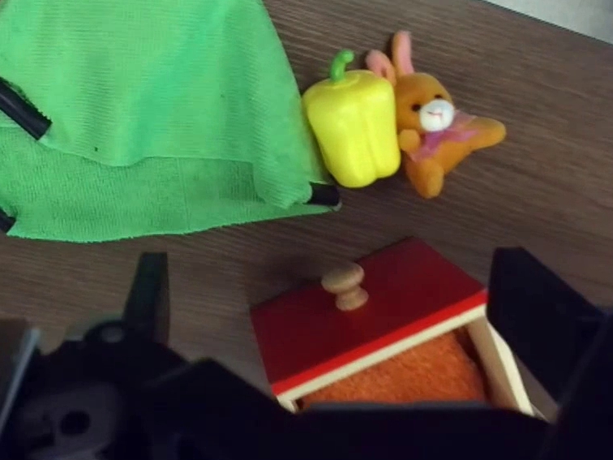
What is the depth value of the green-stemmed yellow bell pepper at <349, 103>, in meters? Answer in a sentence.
The range from the camera to the green-stemmed yellow bell pepper at <349, 103> is 0.295 meters.

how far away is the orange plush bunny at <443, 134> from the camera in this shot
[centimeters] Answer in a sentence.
The range from the camera to the orange plush bunny at <443, 134> is 31.1 centimeters.

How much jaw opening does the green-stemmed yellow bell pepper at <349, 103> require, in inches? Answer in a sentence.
The real-world width of the green-stemmed yellow bell pepper at <349, 103> is close to 1.7 inches.

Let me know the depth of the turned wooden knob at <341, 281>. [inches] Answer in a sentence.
Relative to the camera, the turned wooden knob at <341, 281> sits at a depth of 12.1 inches.

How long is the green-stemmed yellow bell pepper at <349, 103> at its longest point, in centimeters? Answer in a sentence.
The longest measurement of the green-stemmed yellow bell pepper at <349, 103> is around 6.6 centimeters.

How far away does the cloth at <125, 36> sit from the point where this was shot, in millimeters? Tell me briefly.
The cloth at <125, 36> is at a depth of 304 millimeters.

